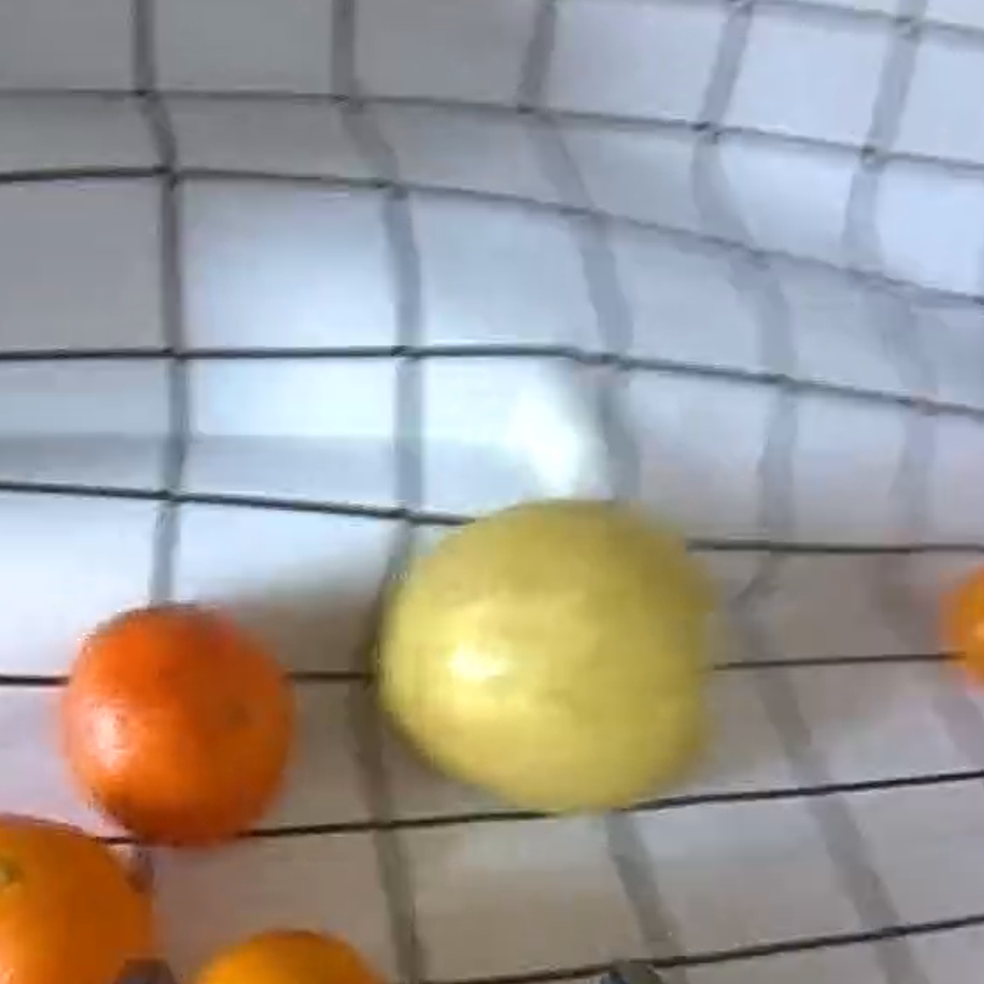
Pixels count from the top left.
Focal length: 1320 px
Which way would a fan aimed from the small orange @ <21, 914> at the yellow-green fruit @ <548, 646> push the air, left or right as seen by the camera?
Right.

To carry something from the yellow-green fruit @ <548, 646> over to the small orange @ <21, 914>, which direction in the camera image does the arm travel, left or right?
Left.

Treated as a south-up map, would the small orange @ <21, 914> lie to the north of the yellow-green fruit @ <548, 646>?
Yes.

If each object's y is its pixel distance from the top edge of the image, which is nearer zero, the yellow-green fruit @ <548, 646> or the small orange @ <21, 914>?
The yellow-green fruit.

